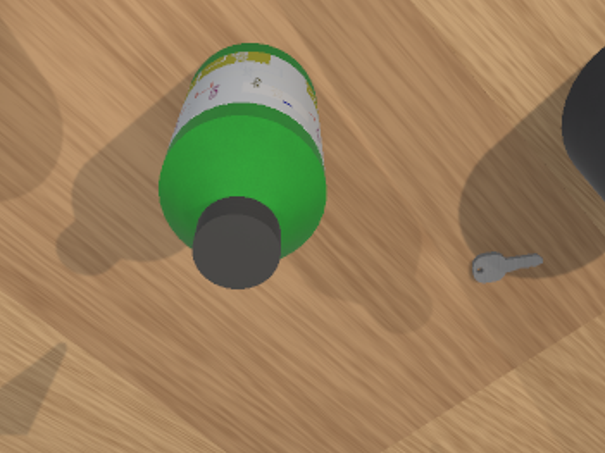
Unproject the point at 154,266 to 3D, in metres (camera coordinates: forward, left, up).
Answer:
(0.410, 0.085, -0.023)

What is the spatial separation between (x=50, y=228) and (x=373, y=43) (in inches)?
7.93

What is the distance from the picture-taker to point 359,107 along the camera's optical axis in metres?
0.366

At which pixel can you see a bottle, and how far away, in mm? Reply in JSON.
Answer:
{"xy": [245, 164], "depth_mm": 254}

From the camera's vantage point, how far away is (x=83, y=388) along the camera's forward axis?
1.495 feet

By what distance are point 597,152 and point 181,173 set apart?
191 mm

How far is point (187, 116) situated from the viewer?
28.7 cm

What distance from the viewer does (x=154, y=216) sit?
0.394 metres

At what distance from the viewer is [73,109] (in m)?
0.363

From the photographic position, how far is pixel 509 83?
362 mm

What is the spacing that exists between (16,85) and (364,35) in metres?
0.174

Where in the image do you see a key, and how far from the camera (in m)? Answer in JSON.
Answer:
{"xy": [500, 266], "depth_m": 0.411}

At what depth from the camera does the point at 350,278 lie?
0.417 meters

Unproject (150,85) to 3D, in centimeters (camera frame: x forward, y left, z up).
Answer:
(35.7, 7.6, 7.1)

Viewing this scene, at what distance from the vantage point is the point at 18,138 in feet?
1.213
